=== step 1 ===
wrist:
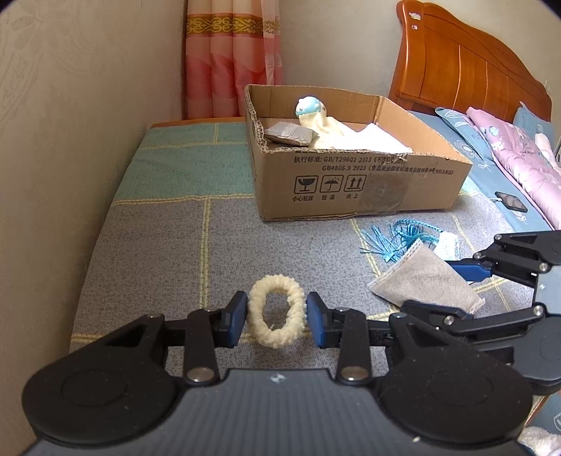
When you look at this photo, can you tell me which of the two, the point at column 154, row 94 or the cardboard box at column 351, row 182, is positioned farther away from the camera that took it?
The point at column 154, row 94

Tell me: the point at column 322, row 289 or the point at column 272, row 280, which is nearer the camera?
The point at column 272, row 280

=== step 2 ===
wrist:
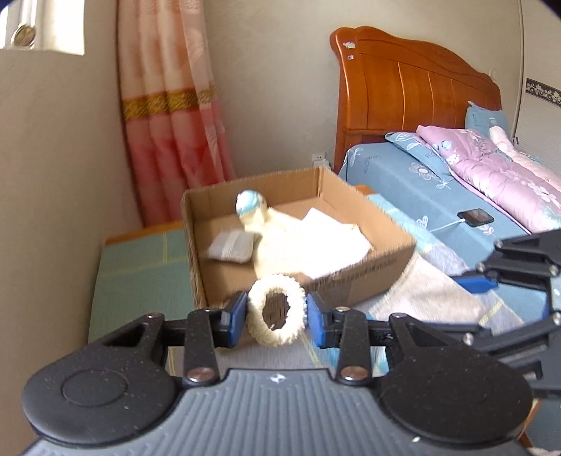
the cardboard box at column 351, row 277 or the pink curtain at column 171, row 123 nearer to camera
The cardboard box

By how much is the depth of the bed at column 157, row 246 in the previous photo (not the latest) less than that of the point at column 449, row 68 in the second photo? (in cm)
92.5 cm

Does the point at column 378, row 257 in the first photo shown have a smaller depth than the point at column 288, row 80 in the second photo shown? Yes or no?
Yes

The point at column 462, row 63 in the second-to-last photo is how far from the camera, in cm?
85.9 cm

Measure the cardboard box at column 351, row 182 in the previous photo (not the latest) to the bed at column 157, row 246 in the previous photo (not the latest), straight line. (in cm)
18.1 cm

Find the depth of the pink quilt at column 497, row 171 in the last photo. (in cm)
73.2 cm

